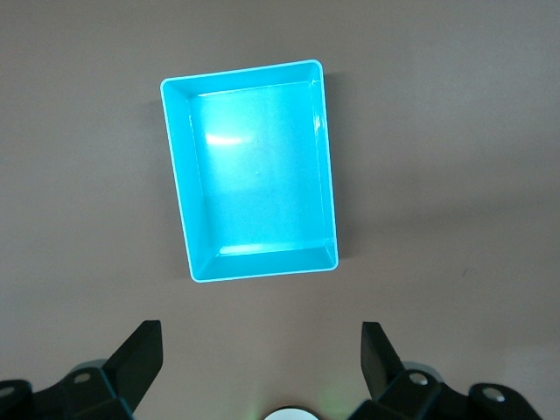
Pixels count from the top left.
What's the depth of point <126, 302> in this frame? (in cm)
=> 67.0 centimetres
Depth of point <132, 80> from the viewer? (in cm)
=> 59.2 centimetres
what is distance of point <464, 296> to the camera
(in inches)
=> 25.7 inches
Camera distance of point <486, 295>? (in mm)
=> 651 millimetres
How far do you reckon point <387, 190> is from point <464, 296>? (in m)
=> 0.261 metres
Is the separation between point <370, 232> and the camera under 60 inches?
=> Yes
